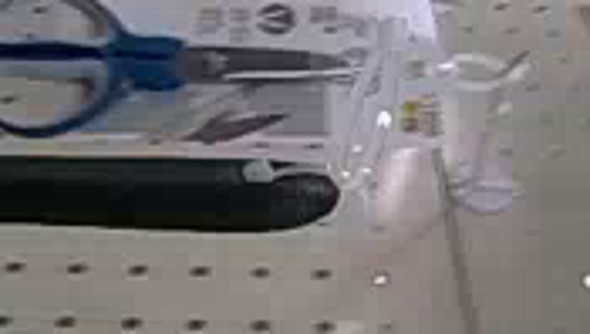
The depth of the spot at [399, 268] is 0.358m.
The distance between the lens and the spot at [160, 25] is 0.330m.
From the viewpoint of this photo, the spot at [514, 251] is 0.371m away.
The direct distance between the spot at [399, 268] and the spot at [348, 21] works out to 0.121m.
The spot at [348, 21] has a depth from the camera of 0.334m.
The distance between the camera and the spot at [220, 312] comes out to 0.332m.
